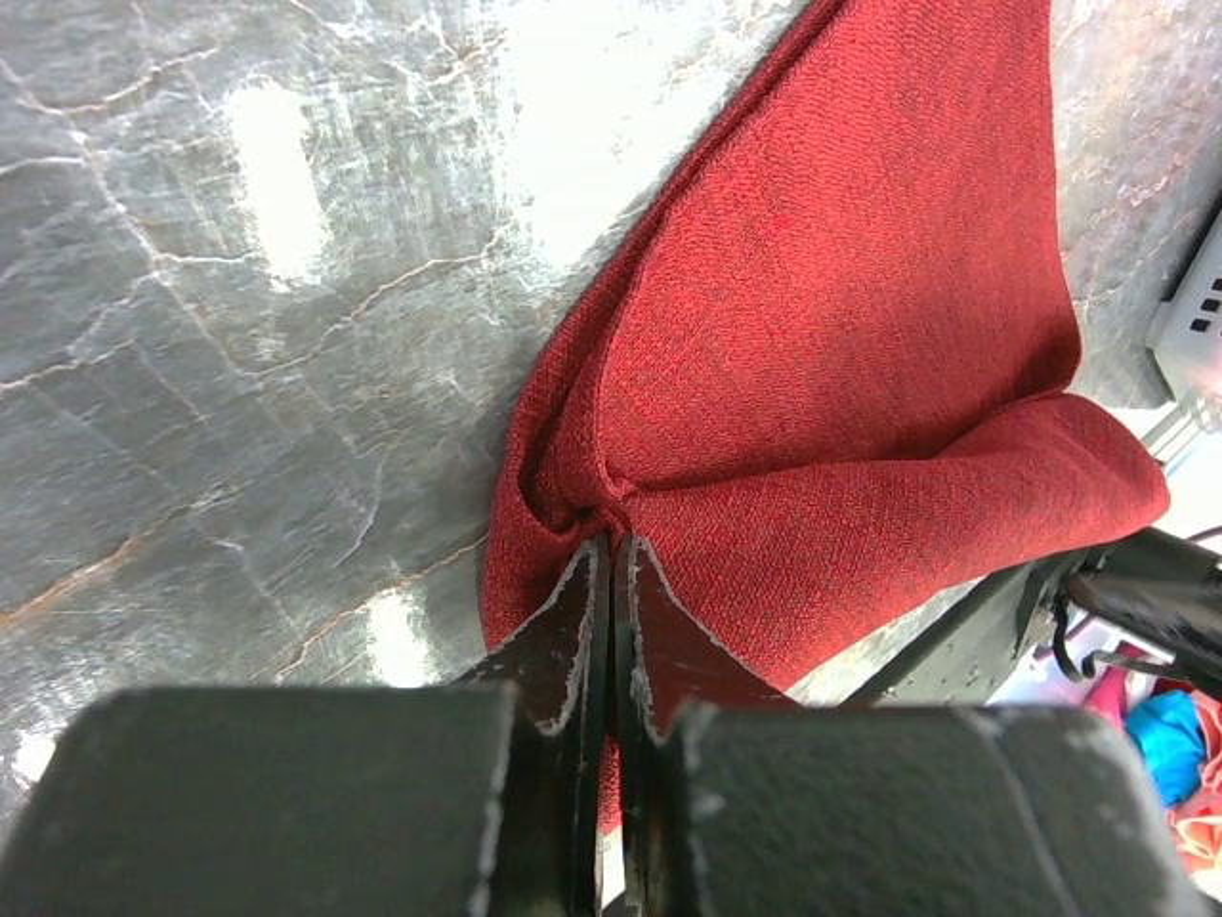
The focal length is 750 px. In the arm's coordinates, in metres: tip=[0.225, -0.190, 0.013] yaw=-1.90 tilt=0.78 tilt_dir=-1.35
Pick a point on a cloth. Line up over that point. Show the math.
Cloth: at (841, 383)
Going straight down, the gripper lands at: (583, 533)
Error right in the picture: about 0.084 m
Error up in the picture: about 0.012 m
Picture right, in the arm's axes = (cos(yaw), sin(yaw)) = (cos(-1.90), sin(-1.90)) = (-0.323, -0.946)
Picture up, in the arm's axes = (-sin(yaw), cos(yaw)) = (0.946, -0.323)
Move = error right * picture right + error up * picture up = 0.084 * (-0.323, -0.946) + 0.012 * (0.946, -0.323) = (-0.016, -0.083) m
New position = tip + move = (0.225, -0.190) + (-0.016, -0.083) = (0.209, -0.273) m
Length of the move = sqrt((-0.016)^2 + (-0.083)^2) = 0.085 m
Lined up before the move (within 0.02 m)? 0.085 >= 0.02, so no
